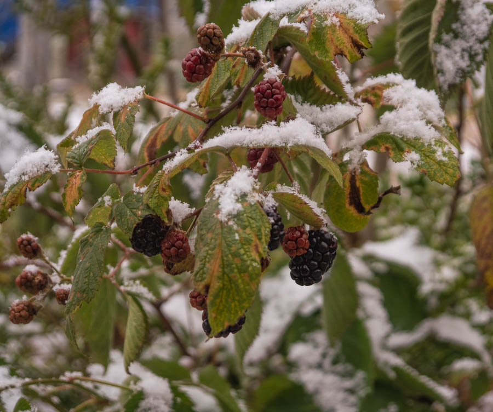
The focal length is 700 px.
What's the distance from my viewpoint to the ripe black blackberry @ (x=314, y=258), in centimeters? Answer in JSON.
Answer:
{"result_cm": 24.1}
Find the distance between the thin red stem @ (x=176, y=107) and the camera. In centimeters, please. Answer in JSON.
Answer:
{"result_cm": 24.8}
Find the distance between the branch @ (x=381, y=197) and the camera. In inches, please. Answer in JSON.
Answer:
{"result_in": 10.2}
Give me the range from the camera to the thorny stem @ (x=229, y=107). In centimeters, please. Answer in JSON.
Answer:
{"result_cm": 25.3}
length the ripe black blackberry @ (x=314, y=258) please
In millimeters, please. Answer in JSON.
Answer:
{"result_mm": 21}
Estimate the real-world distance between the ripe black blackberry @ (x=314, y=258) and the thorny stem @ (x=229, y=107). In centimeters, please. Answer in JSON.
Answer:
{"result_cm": 6.2}
